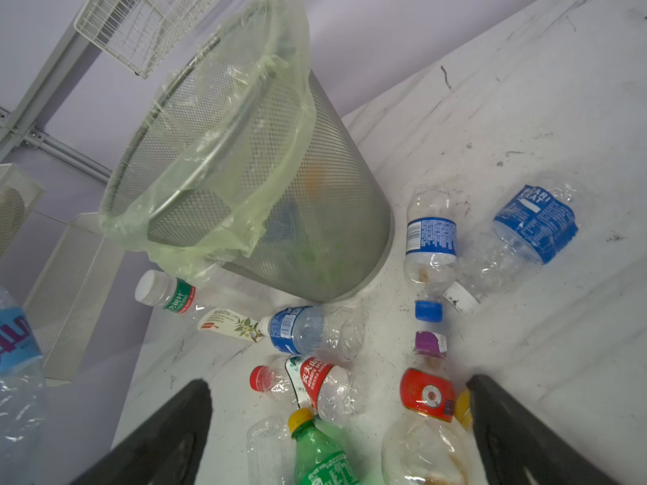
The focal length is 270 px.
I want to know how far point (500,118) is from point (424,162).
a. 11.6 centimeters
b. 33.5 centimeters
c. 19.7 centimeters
a
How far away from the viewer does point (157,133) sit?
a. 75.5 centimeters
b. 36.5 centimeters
b
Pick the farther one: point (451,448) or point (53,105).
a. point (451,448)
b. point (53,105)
b
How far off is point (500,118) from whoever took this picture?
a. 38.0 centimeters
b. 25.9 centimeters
a
